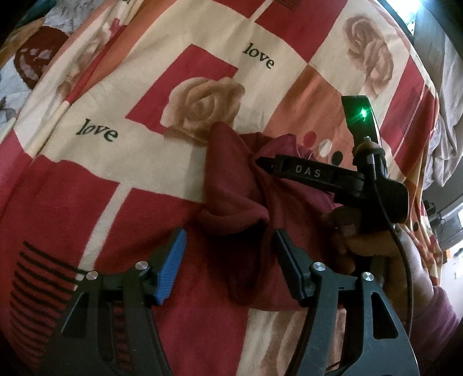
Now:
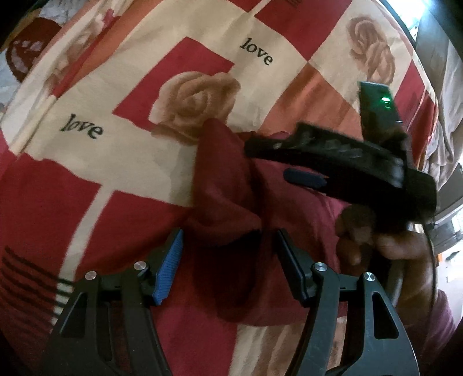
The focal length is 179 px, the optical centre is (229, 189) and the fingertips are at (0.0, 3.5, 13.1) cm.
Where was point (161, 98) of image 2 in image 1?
[171, 103]
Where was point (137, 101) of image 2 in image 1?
[148, 106]
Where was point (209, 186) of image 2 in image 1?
[218, 184]
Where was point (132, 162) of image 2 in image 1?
[147, 162]
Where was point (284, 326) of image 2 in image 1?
[293, 313]
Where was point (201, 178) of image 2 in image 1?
[211, 177]
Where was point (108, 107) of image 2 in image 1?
[121, 112]
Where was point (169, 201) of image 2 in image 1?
[183, 197]
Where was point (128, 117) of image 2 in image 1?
[141, 121]
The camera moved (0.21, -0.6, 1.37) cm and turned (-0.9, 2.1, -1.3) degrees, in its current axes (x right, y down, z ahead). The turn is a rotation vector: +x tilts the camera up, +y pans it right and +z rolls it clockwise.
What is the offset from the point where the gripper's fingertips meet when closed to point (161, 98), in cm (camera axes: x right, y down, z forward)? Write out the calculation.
In image 1: (171, 103)
Lens distortion: too large to triangulate
Depth by eye ≈ 18.4 cm
Right of the camera ≈ -8.1 cm
Down from the camera ≈ -10.9 cm
Offset = (right, down, depth) - fingertips = (-8.1, -10.9, 18.4) - (0.0, 3.5, 13.1) = (-8.1, -14.4, 5.3) cm
If I closed now, would that point be between the fingertips? no
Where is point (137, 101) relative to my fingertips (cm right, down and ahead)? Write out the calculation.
In image 1: (148, 106)
Lens distortion: too large to triangulate
Depth by eye ≈ 16.6 cm
Right of the camera ≈ -10.5 cm
Down from the camera ≈ -10.1 cm
Offset = (right, down, depth) - fingertips = (-10.5, -10.1, 16.6) - (0.0, 3.5, 13.1) = (-10.5, -13.6, 3.5) cm
If I closed now, would that point be between the fingertips? no
